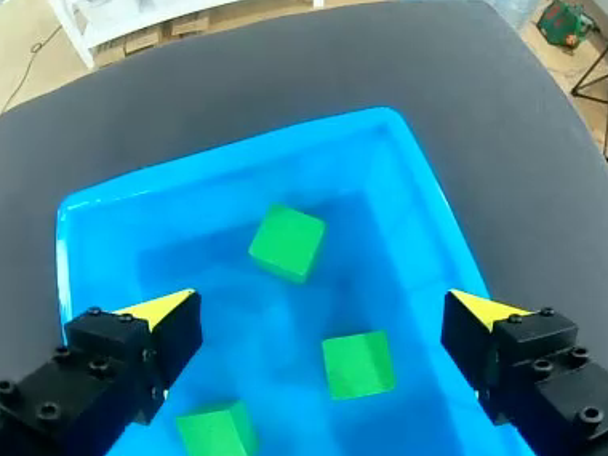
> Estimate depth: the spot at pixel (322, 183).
Approximately 0.176 m.
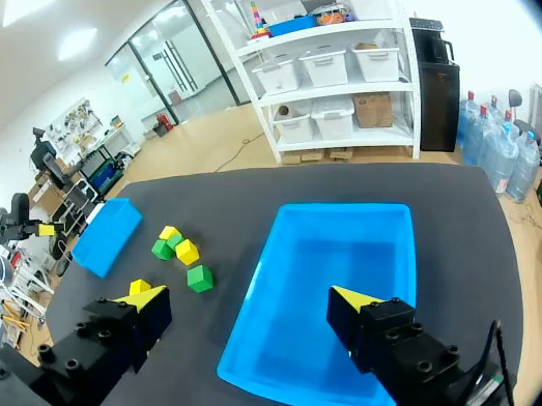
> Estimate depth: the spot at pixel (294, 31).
Approximately 1.031 m.
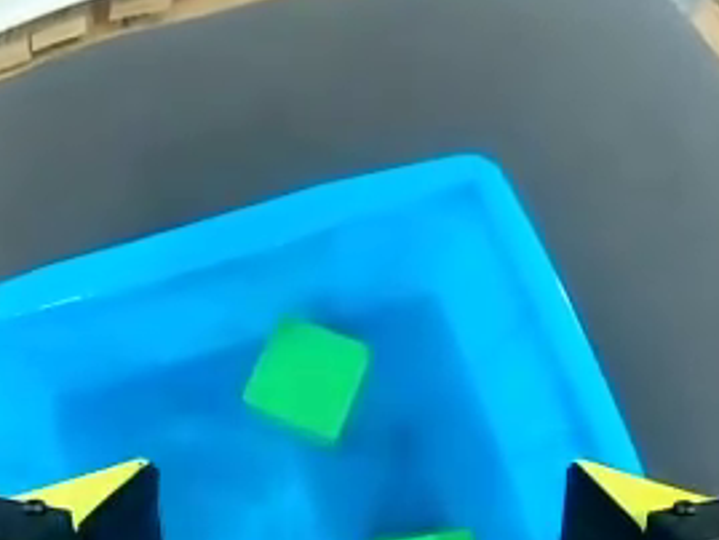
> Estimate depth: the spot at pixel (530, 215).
Approximately 0.225 m.
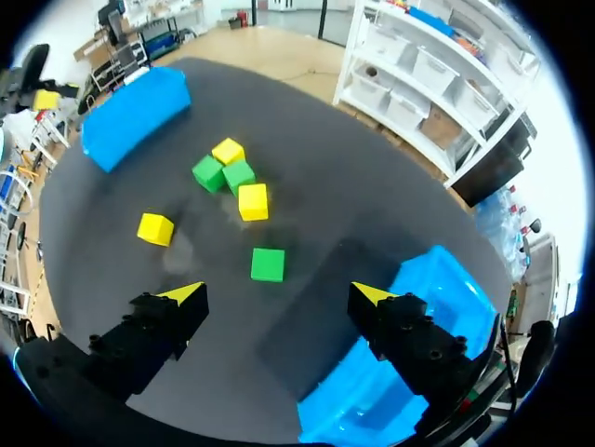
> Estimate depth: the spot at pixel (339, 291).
Approximately 0.199 m.
